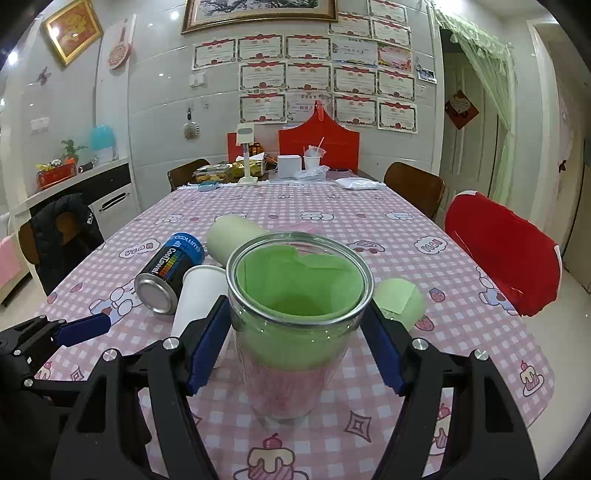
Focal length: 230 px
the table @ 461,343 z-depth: 8 inches
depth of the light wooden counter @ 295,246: Light wooden counter not visible
